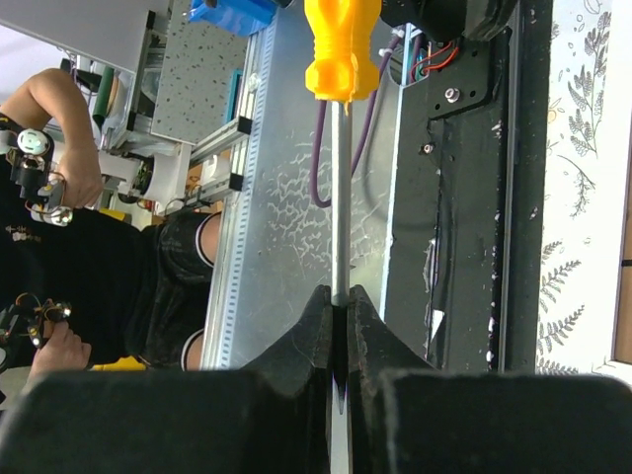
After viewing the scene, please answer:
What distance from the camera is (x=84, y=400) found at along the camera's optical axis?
0.109 ft

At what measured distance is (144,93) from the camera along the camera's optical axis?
2.10 meters

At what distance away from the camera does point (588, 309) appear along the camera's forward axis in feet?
0.90

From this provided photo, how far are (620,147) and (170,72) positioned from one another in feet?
7.17

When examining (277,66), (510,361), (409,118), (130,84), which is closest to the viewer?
(510,361)

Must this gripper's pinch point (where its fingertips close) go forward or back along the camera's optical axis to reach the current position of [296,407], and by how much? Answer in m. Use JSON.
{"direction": "back", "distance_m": 0.104}

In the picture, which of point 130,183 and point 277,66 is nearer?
point 277,66

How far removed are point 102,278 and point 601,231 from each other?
1124mm

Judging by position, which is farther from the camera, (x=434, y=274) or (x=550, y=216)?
(x=434, y=274)

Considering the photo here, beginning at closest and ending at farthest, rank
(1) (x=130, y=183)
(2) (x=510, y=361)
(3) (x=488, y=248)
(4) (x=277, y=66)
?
(2) (x=510, y=361)
(3) (x=488, y=248)
(4) (x=277, y=66)
(1) (x=130, y=183)

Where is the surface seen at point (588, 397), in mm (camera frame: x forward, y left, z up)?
(30, -21, -12)

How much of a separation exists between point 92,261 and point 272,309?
70.7cm

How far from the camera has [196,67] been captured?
7.098 feet

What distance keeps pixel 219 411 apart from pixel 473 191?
1.218 ft

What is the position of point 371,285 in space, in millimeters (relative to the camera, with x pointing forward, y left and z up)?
(453, -60, -52)

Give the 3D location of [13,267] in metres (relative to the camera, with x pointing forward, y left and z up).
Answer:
(0.999, 0.680, -0.068)

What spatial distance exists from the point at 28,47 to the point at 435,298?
10.148 feet

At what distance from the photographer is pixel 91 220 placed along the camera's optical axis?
116.4cm

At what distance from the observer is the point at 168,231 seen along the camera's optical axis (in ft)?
3.75

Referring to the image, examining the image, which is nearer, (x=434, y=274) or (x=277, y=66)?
(x=434, y=274)

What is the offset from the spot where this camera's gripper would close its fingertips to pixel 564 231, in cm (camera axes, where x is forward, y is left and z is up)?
(15.1, -17.2, 2.4)

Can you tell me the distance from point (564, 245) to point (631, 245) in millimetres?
53

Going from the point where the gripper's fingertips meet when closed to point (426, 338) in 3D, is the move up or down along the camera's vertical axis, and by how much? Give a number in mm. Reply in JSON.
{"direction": "down", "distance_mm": 72}

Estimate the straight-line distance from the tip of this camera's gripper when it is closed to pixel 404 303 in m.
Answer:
0.28

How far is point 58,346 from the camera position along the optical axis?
2.584ft

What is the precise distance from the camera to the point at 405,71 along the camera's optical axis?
47.1cm

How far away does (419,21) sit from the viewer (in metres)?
0.37
